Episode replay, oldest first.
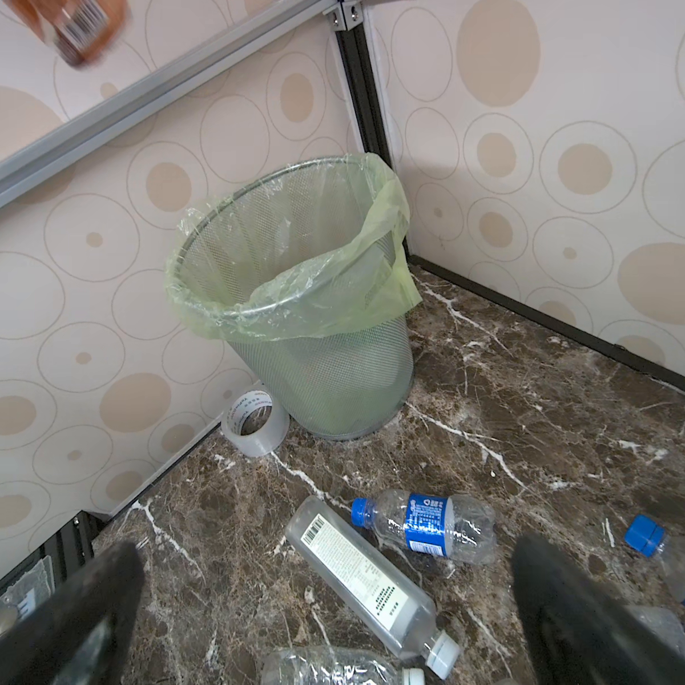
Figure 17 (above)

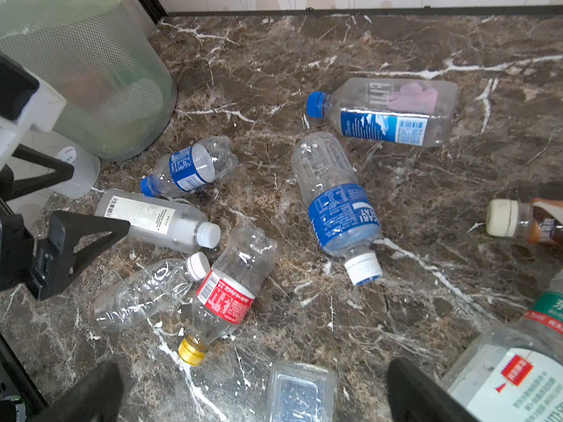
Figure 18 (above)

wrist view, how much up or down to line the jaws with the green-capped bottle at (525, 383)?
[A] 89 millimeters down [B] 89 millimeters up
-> [A] 89 millimeters down
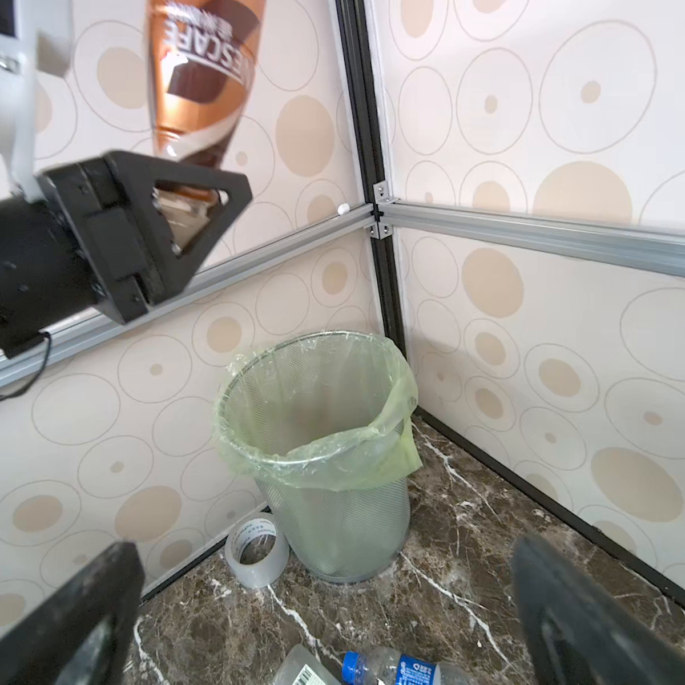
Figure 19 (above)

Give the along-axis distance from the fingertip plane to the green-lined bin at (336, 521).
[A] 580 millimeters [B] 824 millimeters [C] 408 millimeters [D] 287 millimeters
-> [D] 287 millimeters
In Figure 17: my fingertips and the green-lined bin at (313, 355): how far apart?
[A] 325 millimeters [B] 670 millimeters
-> [A] 325 millimeters
